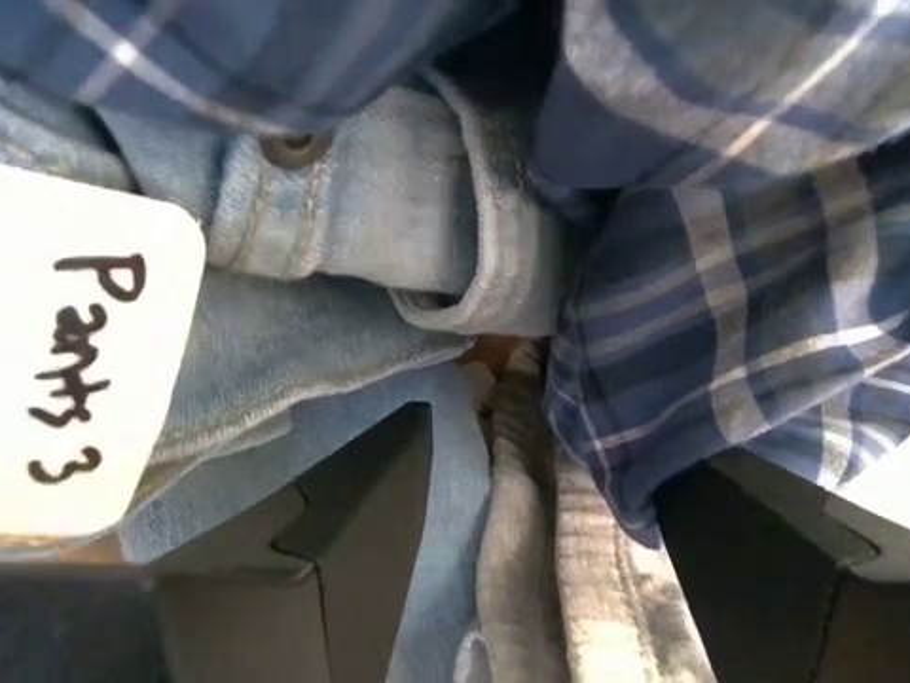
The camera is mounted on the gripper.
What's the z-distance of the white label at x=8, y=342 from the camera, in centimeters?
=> 6.8 cm
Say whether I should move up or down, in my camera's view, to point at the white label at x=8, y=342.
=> up
